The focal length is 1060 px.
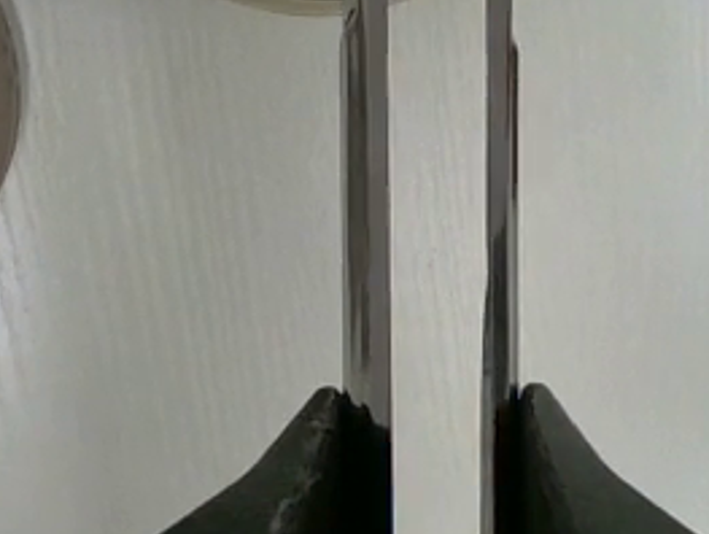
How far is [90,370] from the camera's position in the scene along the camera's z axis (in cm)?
29.0

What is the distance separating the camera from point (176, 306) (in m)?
0.291

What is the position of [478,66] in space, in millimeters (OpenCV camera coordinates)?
(35, -56, 292)

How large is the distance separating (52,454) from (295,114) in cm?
11.4

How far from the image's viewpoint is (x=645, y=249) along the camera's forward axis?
322 millimetres

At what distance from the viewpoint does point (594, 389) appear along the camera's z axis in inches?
13.08

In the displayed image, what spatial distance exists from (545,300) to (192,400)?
108 millimetres

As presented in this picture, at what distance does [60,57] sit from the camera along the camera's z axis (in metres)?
0.266

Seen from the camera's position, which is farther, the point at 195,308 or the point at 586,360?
the point at 586,360

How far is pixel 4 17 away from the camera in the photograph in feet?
0.851

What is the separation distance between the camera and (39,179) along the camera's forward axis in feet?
0.895

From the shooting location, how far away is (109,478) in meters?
0.301

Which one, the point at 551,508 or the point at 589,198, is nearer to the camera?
the point at 551,508

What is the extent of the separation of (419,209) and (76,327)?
3.87 inches

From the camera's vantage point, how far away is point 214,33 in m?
0.273

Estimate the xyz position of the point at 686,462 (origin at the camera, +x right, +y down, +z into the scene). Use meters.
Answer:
(0.112, 0.066, 0.350)

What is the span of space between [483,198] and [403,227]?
0.025m

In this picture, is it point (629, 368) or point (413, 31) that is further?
point (629, 368)

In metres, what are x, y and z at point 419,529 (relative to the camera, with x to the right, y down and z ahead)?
(0.021, 0.082, 0.331)

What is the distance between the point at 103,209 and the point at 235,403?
0.219ft

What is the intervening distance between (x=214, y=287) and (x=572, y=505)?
0.205 meters

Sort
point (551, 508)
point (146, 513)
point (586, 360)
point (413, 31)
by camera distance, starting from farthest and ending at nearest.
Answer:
point (586, 360)
point (146, 513)
point (413, 31)
point (551, 508)

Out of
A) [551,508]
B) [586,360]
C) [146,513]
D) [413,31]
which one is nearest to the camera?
[551,508]
